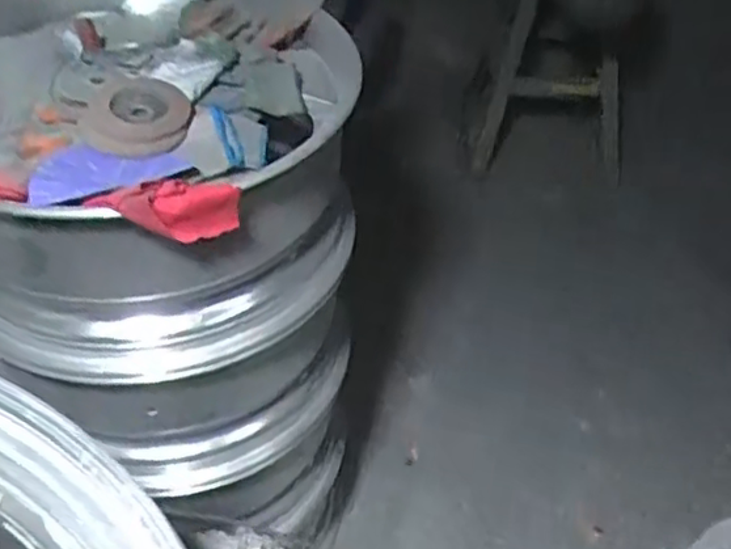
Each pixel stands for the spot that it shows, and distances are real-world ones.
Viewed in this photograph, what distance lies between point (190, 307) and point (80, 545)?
32.1 cm

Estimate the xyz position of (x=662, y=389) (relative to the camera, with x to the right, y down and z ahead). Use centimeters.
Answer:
(60.7, 23.6, 159.8)

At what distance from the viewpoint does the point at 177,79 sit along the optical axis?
0.78 m

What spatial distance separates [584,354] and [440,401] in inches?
15.75

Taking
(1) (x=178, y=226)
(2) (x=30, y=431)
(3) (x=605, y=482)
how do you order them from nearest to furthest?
(2) (x=30, y=431) < (1) (x=178, y=226) < (3) (x=605, y=482)

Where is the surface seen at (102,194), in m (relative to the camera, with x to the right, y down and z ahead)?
(-0.225, -0.068, 0.664)

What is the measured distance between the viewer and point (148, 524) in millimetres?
489

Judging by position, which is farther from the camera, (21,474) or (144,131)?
(144,131)

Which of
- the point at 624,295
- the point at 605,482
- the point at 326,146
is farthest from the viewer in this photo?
the point at 624,295

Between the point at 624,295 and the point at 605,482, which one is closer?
the point at 605,482

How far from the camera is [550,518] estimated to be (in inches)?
53.69

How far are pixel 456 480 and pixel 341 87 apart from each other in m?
0.82

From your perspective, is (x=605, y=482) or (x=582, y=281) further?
(x=582, y=281)

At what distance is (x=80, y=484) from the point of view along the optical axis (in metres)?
0.48

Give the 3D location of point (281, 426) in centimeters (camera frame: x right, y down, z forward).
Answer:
(-10.7, 19.3, 98.4)

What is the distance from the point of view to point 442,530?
1.38 m

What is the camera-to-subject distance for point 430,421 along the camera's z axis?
147.8 centimetres

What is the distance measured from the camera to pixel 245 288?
0.79 meters

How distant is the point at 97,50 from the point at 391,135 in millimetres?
996

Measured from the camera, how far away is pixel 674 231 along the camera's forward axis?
1.76 metres

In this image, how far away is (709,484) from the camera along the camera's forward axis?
1.52 metres

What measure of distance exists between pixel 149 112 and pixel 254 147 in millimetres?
110

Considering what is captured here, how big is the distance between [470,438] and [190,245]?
911 mm
